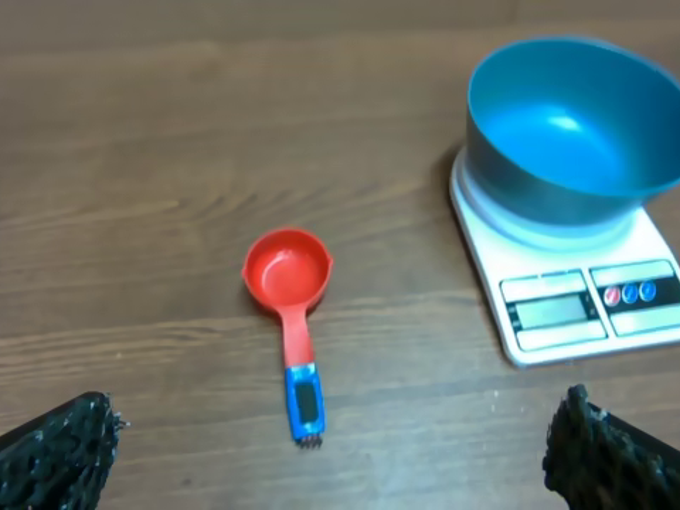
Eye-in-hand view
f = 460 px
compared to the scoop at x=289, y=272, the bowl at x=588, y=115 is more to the right in this shot.
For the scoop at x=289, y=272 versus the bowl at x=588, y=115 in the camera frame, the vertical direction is down.
